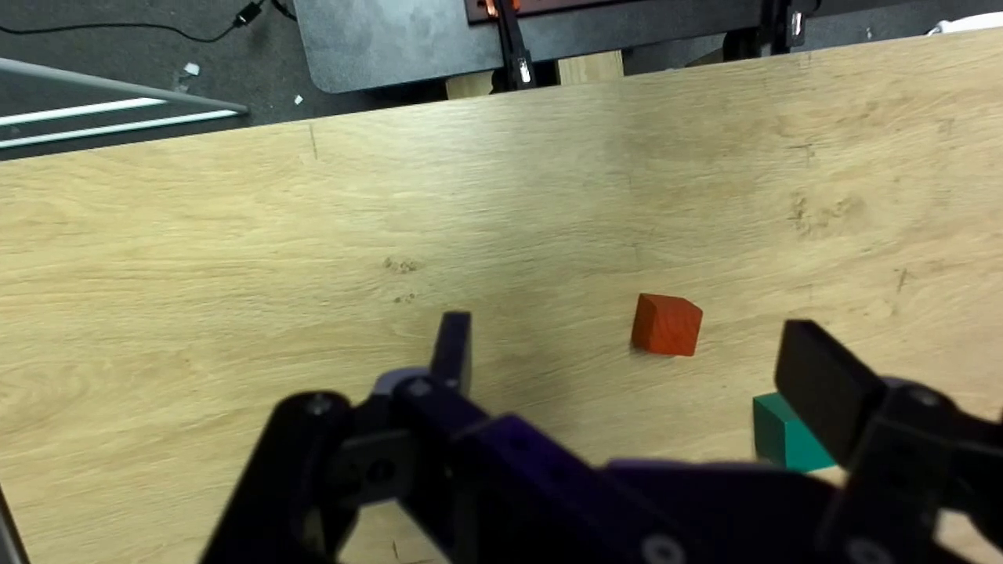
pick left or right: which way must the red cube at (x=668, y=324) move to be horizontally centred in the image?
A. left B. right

A

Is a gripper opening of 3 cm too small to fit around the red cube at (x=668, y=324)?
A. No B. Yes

B

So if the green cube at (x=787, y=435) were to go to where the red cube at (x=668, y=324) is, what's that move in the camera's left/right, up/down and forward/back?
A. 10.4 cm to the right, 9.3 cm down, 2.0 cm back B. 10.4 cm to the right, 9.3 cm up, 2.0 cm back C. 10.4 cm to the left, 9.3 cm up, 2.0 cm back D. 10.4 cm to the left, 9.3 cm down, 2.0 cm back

C

